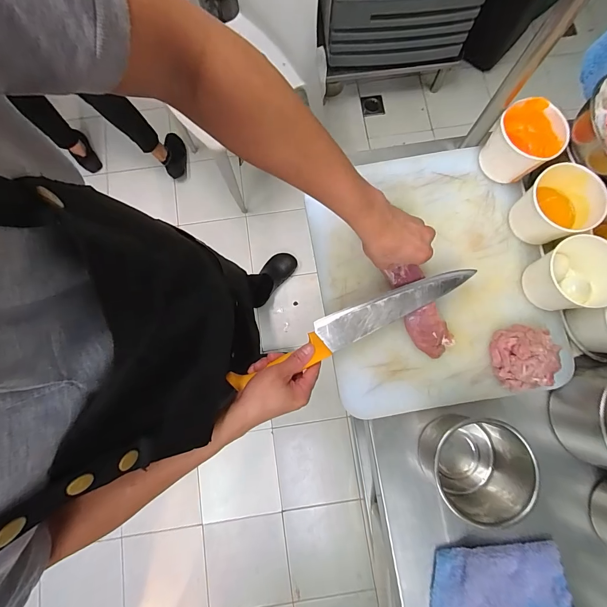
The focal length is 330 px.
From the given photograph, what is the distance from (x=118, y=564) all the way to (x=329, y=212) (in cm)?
142.4

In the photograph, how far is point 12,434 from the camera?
0.176m

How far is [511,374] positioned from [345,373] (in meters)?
0.222

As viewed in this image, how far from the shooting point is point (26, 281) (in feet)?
0.583

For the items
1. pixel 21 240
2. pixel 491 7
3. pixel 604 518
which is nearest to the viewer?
pixel 21 240

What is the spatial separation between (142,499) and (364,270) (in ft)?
1.338

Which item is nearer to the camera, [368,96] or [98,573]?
[98,573]

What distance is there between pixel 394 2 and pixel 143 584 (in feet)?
7.118

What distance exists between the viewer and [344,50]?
126.7cm

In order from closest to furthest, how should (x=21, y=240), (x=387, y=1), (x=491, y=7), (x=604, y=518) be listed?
(x=21, y=240), (x=604, y=518), (x=387, y=1), (x=491, y=7)

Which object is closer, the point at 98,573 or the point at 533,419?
the point at 533,419

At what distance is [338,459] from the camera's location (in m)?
1.242

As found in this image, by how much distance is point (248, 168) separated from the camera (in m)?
1.453

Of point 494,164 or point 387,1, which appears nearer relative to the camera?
point 494,164

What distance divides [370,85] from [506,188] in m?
1.274

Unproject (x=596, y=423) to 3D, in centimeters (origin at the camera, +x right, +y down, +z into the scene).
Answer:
(39.5, 16.1, 44.4)

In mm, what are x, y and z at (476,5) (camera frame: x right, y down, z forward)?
(602, -1036, 1148)

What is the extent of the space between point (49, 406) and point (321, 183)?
277 millimetres

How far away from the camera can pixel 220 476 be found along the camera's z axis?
132.3cm

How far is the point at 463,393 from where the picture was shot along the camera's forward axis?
0.473 meters

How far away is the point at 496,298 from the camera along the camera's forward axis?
0.493 metres

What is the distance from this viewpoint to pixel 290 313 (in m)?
1.346

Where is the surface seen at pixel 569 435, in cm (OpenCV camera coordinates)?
(39.2, 19.4, 48.5)
